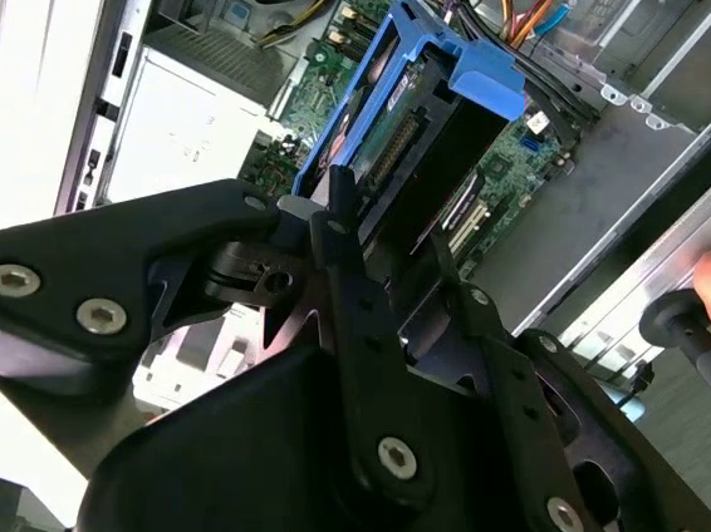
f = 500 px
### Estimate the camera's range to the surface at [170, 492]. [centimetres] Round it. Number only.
6

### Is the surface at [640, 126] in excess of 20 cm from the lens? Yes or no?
Yes.

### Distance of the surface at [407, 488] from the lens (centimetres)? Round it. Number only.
6

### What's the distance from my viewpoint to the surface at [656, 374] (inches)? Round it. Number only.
72

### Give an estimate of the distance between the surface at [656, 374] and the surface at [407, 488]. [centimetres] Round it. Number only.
211

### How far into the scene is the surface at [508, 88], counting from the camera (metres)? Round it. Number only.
0.12

